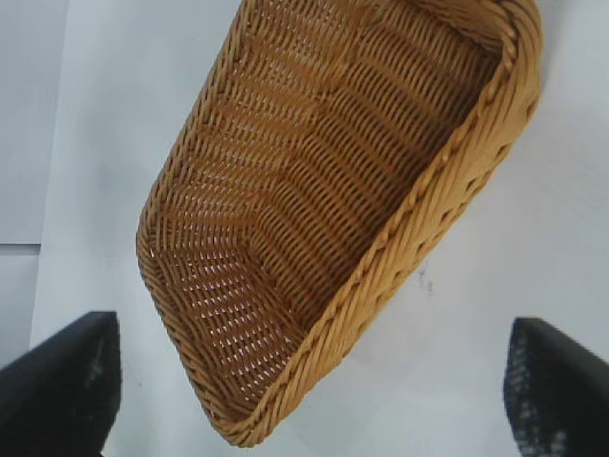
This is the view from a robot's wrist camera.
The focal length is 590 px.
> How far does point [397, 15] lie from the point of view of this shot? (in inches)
I'd estimate 14.0 inches.
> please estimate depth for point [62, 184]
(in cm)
71.0 centimeters, roughly.
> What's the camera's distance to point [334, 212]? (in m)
Somewhere near 0.388 meters.
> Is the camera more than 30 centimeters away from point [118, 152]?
Yes
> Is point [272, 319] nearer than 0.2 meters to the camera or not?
No
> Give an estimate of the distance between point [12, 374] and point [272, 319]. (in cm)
roughly 31.6 centimeters
